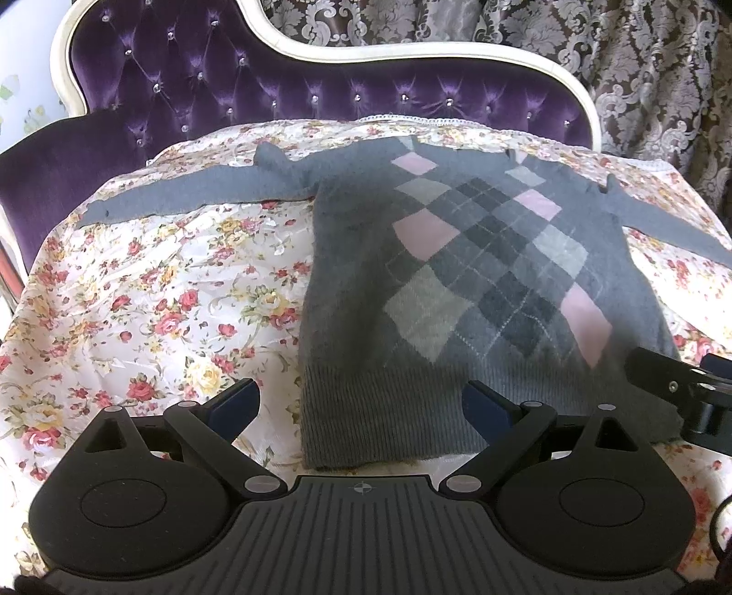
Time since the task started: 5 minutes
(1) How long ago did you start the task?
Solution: 5 minutes ago
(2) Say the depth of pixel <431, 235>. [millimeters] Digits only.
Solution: 291
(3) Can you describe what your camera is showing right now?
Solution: A grey sweater with a diamond pattern is spread out on a floral cover in front of a purple tufted backrest, with black gripper parts in the foreground.
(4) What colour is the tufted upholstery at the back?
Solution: Purple
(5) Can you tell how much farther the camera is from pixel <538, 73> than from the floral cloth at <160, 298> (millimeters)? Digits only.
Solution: 251
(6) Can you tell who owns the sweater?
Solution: No, I can't tell who owns it from the photo.
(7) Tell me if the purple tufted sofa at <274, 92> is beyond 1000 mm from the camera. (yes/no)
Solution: No.
